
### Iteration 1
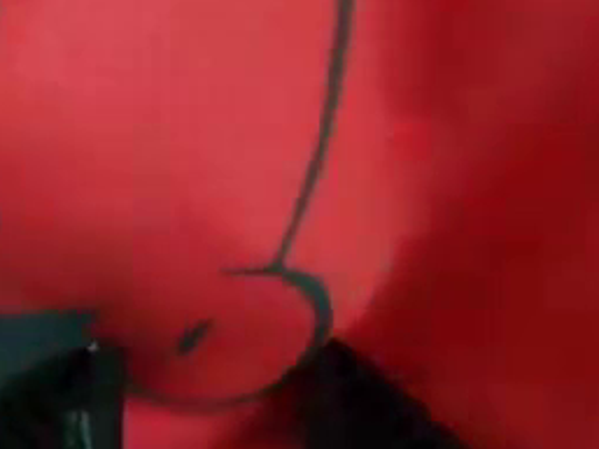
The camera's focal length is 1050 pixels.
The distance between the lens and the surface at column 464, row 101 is 5 in.
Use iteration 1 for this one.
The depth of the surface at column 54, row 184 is 4 in.
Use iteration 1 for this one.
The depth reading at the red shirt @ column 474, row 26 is 5 in.

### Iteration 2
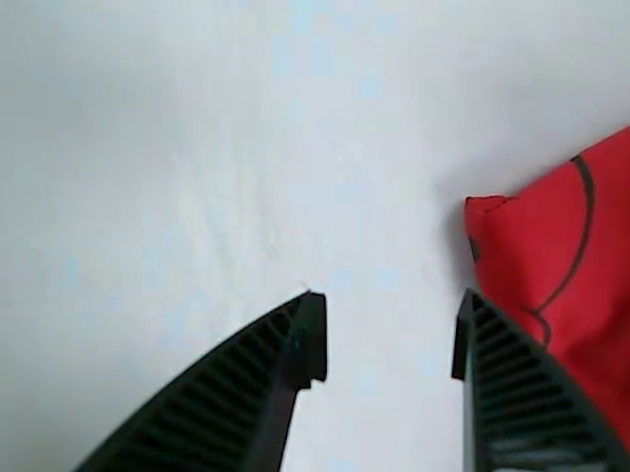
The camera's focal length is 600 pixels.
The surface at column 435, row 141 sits 9 in from the camera.
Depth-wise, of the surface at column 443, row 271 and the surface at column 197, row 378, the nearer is the surface at column 197, row 378.
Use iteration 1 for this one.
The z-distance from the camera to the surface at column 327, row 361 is 5 in.
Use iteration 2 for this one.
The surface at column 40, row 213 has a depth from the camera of 10 in.
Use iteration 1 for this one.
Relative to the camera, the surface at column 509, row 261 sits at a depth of 5 in.
